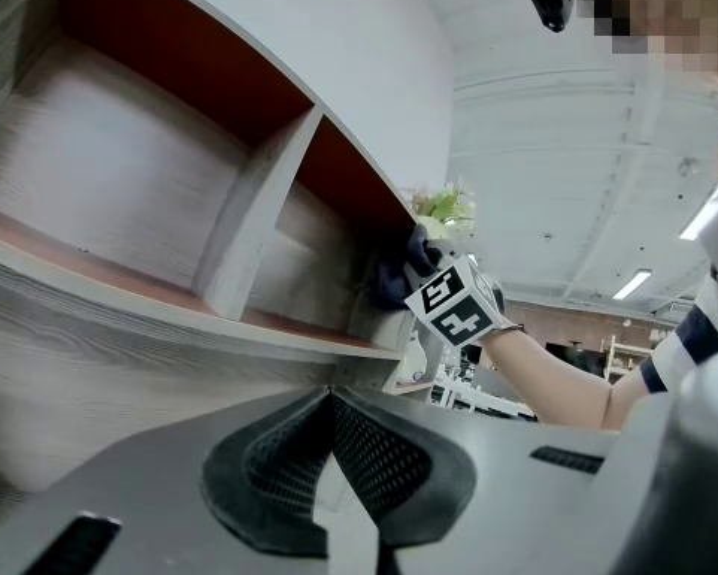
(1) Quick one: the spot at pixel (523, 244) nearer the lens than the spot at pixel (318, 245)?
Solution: No
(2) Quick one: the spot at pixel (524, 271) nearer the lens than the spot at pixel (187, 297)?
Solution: No
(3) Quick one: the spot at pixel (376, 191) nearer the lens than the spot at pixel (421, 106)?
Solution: Yes
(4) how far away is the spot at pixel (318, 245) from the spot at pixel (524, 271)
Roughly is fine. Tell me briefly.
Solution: It comes to 451 cm.
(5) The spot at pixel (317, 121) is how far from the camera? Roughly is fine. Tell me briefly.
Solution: It's about 17 cm away.
